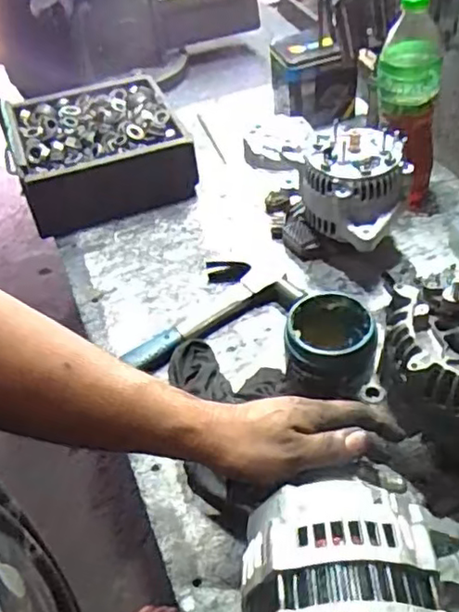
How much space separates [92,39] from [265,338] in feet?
2.556

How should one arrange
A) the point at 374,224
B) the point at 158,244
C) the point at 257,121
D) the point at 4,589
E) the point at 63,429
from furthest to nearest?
the point at 257,121 → the point at 158,244 → the point at 374,224 → the point at 63,429 → the point at 4,589

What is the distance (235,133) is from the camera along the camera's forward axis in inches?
40.46

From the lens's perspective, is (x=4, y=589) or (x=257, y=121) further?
(x=257, y=121)

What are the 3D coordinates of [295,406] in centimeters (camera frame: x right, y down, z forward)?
(5.3, 8.1, 49.7)

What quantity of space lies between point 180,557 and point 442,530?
235 mm

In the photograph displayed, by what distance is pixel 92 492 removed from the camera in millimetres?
1565

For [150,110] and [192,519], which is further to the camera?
[150,110]

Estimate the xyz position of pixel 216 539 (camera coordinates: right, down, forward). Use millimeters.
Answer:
(-12, 216, 573)

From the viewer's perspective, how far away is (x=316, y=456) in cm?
47.4

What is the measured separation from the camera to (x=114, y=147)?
0.914 metres

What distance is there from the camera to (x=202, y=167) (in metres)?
1.000

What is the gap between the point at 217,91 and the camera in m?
1.225

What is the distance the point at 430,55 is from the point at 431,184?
7.95 inches

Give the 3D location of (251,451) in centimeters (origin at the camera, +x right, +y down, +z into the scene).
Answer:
(1.7, 10.9, 46.6)

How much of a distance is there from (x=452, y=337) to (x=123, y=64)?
3.158 ft

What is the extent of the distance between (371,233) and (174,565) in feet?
1.427

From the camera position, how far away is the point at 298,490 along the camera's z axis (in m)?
0.459

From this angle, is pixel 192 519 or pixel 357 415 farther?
pixel 192 519

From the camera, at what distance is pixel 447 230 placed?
2.758 ft

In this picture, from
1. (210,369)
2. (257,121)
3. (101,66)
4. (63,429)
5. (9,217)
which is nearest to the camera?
(63,429)

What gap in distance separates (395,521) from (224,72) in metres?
1.046

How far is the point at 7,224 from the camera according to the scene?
2.454 m
